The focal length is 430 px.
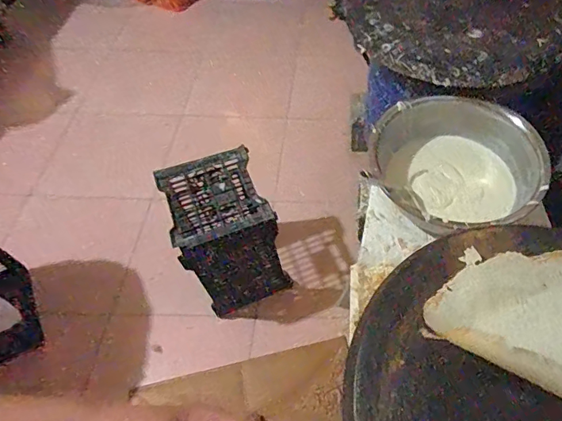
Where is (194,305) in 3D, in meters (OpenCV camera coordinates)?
(-0.291, 0.338, 1.608)

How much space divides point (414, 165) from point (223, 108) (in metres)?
1.491

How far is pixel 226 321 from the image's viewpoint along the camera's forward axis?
5.140 ft

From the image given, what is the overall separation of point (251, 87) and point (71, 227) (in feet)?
3.484

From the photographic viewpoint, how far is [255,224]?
127.0 cm

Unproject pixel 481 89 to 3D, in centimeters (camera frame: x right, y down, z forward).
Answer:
(51.2, -31.1, 103.1)

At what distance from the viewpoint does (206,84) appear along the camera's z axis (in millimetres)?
2385

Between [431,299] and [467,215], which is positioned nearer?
[431,299]

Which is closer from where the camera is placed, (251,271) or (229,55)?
(251,271)

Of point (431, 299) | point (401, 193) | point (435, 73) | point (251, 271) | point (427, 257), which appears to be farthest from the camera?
point (251, 271)

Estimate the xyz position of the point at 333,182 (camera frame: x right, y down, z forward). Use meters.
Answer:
(0.232, -0.119, 1.817)

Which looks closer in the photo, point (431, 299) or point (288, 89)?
point (431, 299)

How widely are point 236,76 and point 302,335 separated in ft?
5.061

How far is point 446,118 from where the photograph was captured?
43.89 inches

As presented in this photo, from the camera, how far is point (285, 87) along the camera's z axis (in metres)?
2.230

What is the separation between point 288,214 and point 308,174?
19.2cm

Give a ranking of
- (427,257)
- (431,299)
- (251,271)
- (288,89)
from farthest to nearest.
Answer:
1. (288,89)
2. (251,271)
3. (427,257)
4. (431,299)

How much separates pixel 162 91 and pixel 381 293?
6.596 feet

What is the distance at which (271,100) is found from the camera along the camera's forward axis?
7.475 ft

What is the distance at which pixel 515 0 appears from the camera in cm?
104.6

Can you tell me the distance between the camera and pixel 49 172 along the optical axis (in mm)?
2111

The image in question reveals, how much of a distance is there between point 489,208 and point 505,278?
1.419 feet

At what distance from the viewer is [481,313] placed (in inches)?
22.70
